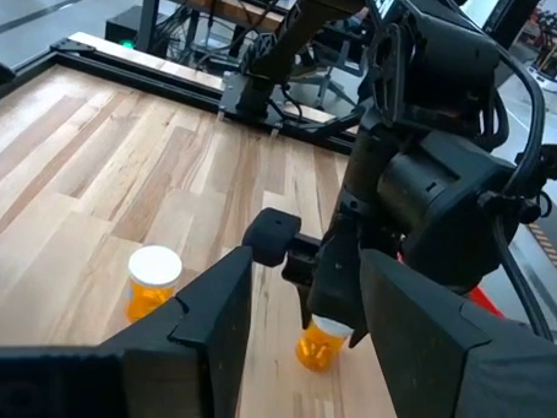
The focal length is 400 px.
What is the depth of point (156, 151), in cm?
60.0
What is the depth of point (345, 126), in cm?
78.2
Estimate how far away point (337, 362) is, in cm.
40.7
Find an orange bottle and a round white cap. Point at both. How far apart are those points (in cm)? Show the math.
Orange bottle: pixel (326, 334), depth ≈ 36.4 cm
Round white cap: pixel (154, 260), depth ≈ 35.0 cm
Offset in the image plane ≈ 16.8 cm
Depth offset = 36.4 - 35.0 = 1.4 cm
Total distance = sqrt(offset in the image plane^2 + depth offset^2) = sqrt(16.8^2 + 1.4^2) = 16.9 cm
